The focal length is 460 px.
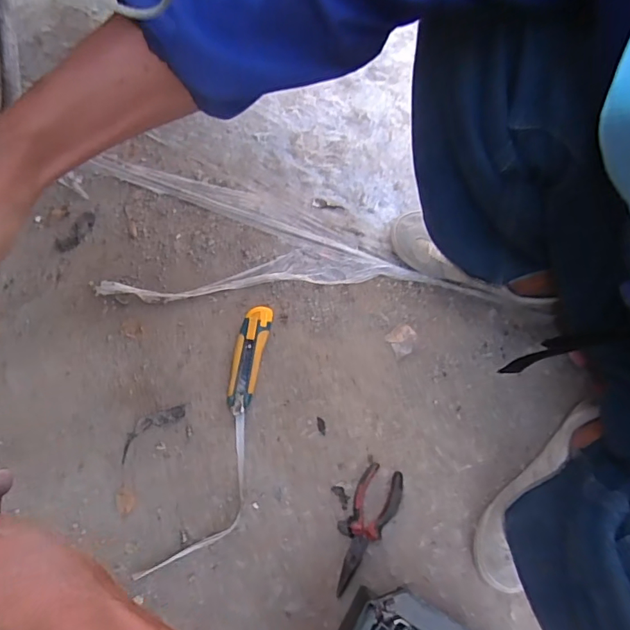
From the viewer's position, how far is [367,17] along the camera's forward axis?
292 millimetres

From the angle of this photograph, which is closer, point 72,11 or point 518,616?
point 518,616

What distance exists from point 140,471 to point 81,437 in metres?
0.10

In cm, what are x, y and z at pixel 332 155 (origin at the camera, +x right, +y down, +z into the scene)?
(2.9, -26.6, 77.1)

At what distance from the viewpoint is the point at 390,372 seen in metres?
0.66

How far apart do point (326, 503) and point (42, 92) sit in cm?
53.3

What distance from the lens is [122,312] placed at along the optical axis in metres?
0.69

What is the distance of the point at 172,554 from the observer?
0.58 m

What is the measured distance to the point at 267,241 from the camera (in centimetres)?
72.9

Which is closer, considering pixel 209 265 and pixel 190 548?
pixel 190 548

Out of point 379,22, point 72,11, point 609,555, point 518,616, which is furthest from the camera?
point 72,11

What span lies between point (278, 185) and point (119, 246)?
271 millimetres

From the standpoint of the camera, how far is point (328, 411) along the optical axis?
2.110 feet

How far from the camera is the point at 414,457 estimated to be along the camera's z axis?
61.7 cm

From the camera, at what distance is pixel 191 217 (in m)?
0.74

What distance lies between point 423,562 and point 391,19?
1.904 ft

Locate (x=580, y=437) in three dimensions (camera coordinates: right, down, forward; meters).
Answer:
(0.313, 0.145, 0.544)

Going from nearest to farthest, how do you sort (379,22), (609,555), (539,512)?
(609,555), (379,22), (539,512)

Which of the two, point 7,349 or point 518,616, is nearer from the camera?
point 518,616

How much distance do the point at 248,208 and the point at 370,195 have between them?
0.20 m

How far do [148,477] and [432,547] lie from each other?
379 millimetres

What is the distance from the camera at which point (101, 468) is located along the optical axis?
0.61 m

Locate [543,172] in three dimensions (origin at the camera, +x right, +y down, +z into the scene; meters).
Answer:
(0.172, -0.108, 0.350)
